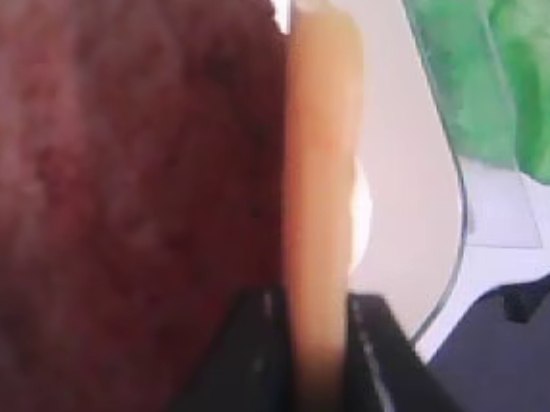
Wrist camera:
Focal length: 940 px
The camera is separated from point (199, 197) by 14.5 cm.
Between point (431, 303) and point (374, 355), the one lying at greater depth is point (431, 303).
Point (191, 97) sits 14.4 cm from the camera.
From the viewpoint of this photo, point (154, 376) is 14.0 cm away.
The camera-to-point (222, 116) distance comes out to 14.9 cm.
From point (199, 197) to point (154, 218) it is 0.9 cm.
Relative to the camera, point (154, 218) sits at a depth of 13.9 cm.
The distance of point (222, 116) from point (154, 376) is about 4.1 cm.
